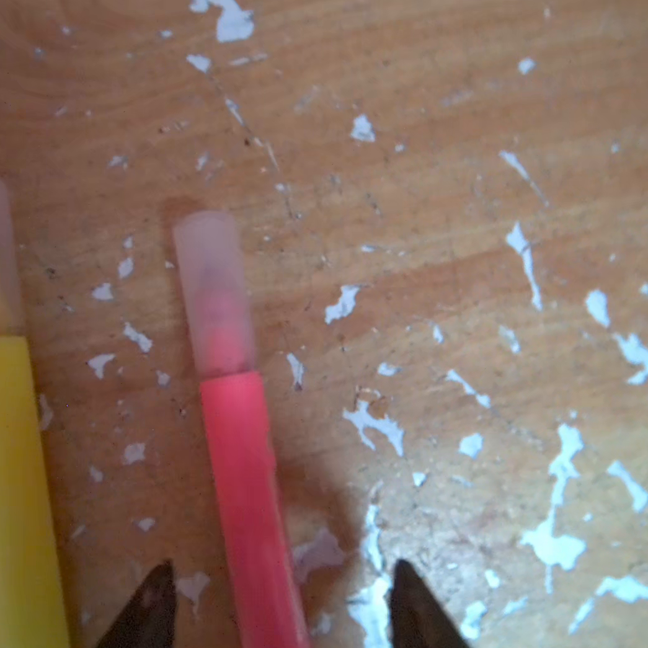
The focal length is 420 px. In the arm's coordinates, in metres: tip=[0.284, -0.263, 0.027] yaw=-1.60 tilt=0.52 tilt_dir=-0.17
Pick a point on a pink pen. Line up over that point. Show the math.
Pink pen: at (274, 637)
Going straight down, the gripper lands at: (269, 580)
Offset right in the picture ≈ 0.000 m
Offset up in the picture ≈ -0.012 m
Picture right, in the arm's axes = (cos(yaw), sin(yaw)) = (cos(-1.60), sin(-1.60)) = (-0.029, -1.000)
Picture up, in the arm's axes = (-sin(yaw), cos(yaw)) = (1.000, -0.029)
Move = offset right × picture right + offset up × picture up = 0.000 × (-0.029, -1.000) + (-0.012) × (1.000, -0.029) = (-0.012, 0.000) m
Target = tip + move = (0.284, -0.263) + (-0.012, 0.000) = (0.272, -0.263) m
Distance to move = √((-0.012)² + 0.000²) = 0.012 m
Lined up to begin with (within 0.02 m)? 0.012 < 0.02, so yes
